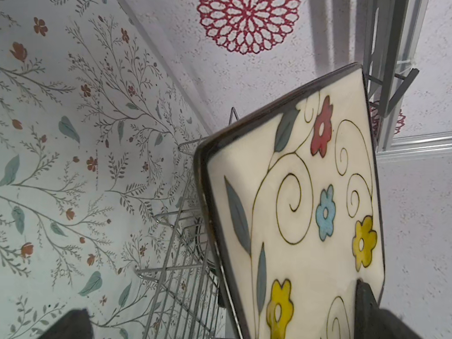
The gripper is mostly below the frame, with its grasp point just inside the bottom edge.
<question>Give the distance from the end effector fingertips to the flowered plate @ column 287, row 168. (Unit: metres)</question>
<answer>0.089 m</answer>
